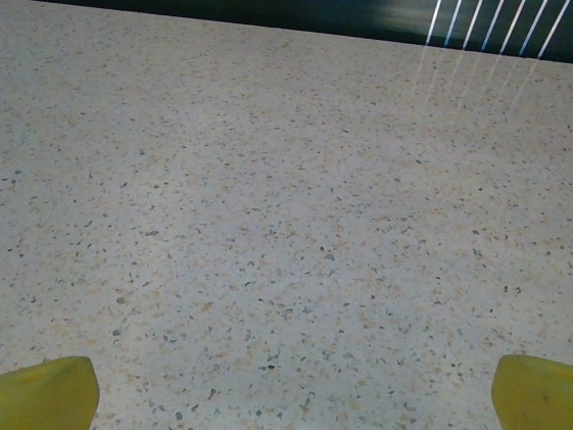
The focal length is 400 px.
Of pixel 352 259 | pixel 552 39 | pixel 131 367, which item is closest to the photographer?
pixel 131 367

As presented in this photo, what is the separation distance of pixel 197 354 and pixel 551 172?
0.865 feet

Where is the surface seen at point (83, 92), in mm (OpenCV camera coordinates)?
(-164, -99, 325)

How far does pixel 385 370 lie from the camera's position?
0.18 metres

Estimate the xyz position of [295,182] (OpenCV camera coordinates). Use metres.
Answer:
(0.006, -0.021, 0.262)

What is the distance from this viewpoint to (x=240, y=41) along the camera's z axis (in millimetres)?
395

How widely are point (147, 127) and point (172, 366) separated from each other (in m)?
0.18

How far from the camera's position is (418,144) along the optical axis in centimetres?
29.4

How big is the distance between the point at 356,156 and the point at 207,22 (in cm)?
24.9

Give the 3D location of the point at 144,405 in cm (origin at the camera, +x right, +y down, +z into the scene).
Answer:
(-6.0, 8.1, 16.5)

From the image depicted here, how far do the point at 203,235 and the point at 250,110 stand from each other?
128 millimetres

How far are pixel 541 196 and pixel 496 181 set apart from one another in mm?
29

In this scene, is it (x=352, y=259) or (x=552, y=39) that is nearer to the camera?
(x=352, y=259)

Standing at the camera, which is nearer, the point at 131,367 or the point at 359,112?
the point at 131,367

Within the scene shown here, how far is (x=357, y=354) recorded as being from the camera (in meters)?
0.18

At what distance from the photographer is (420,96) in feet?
1.11

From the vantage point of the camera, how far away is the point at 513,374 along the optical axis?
85 mm

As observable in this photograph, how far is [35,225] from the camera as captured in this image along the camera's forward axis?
0.23m

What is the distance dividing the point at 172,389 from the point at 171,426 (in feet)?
0.05

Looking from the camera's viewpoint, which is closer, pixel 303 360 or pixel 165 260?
pixel 303 360

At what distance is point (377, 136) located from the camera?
298mm

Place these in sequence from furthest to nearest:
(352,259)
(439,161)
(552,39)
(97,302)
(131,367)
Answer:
(552,39)
(439,161)
(352,259)
(97,302)
(131,367)

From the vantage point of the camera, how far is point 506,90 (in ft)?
1.15
